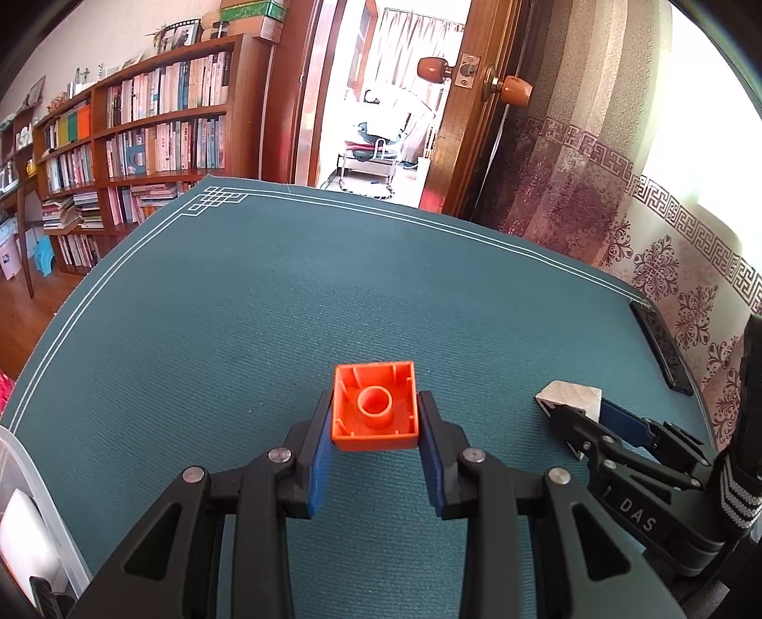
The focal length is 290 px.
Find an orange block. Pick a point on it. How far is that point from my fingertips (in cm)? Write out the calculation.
Where the fingertips would meet: at (375, 401), depth ~ 13.1 cm
Orange block: at (374, 396), depth ~ 10.7 cm
Ahead = object depth - fingertip depth = 10.7 - 13.1 = -2.4 cm
Right of the fingertips ~ 0.0 cm
Down from the fingertips ~ -0.9 cm
Straight-line distance = sqrt(ahead**2 + right**2 + down**2) = sqrt((-2.4)**2 + 0.0**2 + (-0.9)**2) = 2.6 cm
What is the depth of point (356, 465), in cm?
12.9
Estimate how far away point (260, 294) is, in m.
0.199
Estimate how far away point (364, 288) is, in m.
0.223
